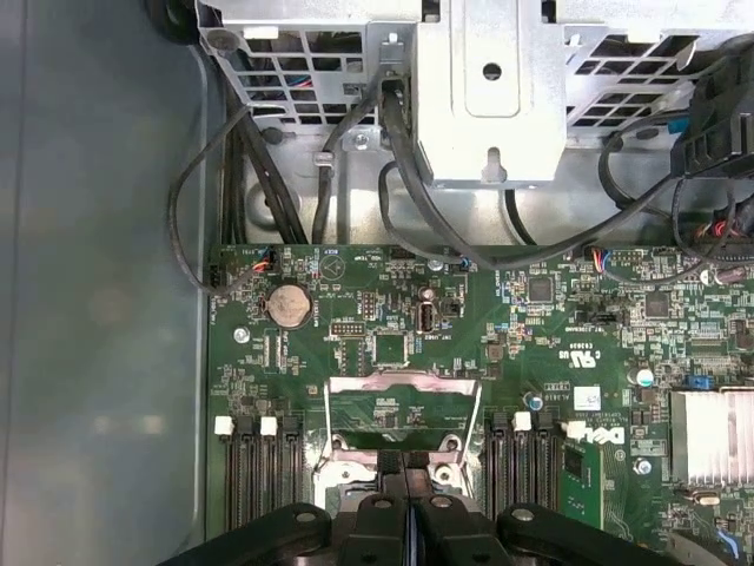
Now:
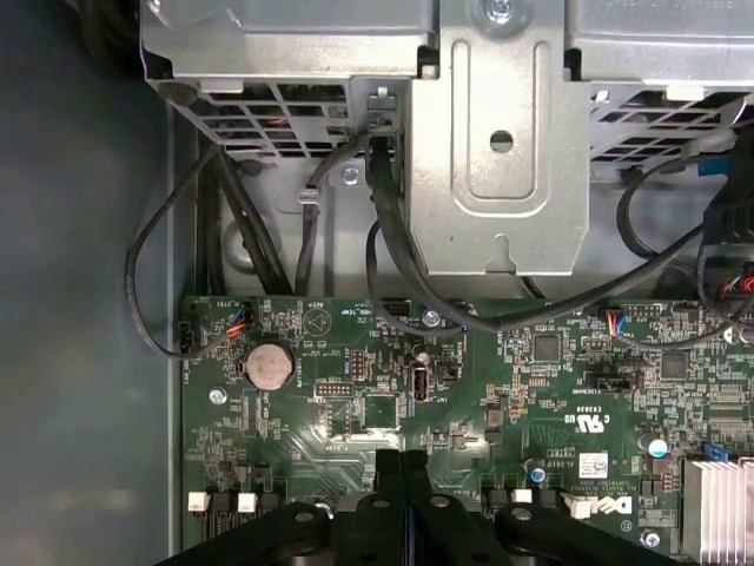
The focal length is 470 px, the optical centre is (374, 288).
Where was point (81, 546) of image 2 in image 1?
[129, 431]
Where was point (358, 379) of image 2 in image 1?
[370, 318]
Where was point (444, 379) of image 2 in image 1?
[448, 315]
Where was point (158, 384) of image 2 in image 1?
[189, 318]
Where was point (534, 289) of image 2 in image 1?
[526, 237]
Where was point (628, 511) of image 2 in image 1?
[621, 441]
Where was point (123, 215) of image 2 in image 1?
[167, 156]
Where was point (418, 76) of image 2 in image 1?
[423, 21]
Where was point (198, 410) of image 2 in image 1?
[223, 349]
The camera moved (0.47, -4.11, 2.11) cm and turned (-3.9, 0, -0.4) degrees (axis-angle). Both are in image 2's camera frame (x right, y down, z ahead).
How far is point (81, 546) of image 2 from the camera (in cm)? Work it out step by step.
In image 1: (129, 431)
Lens distortion: small
With the camera's turn undone = (129, 431) rotated by (3.9, 0, 0.4) degrees = (133, 395)
Parallax in y = 395 - 546 = -151 px
Pixels from centre = 395 - 288 = 107 px
Depth = (focal length * move down - pixels from centre * move ahead) / parallax = (470 * (-4.11) - 107 * 2.11) / (-151) = (-1931.7 - 225.77) / (-151) = -2157.47 / (-151) = 14.3 cm
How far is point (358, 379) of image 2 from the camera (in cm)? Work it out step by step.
In image 1: (370, 318)
Lens distortion: small
With the camera's turn undone = (370, 318) rotated by (3.9, 0, 0.4) degrees = (370, 286)
Parallax in y = 286 - 379 = -93 px
Pixels from centre = 286 - 288 = -2 px
Depth = (focal length * move down - pixels from centre * move ahead) / parallax = (470 * (-4.11) - (-2) * 2.11) / (-93) = (-1931.7 - (-4.22)) / (-93) = -1927.48 / (-93) = 20.7 cm
